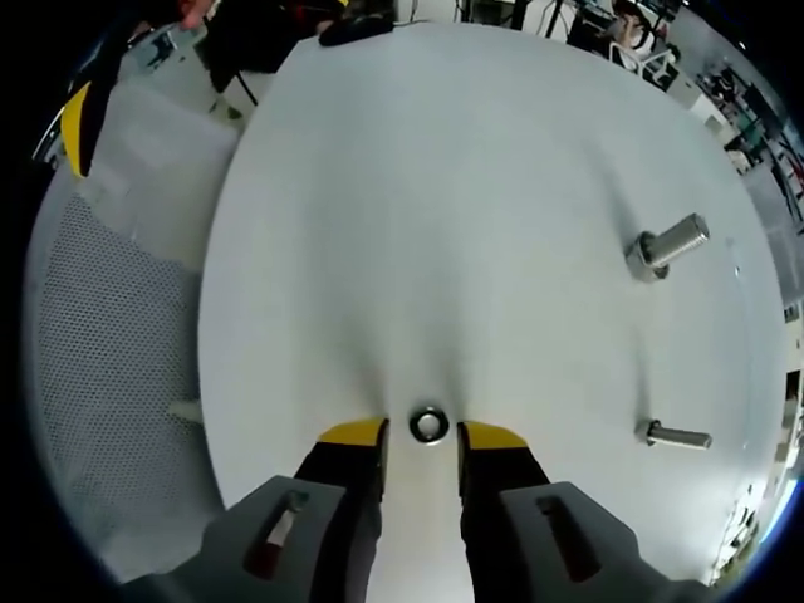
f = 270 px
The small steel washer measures 19 millimeters across.
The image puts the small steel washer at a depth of 121 millimeters.
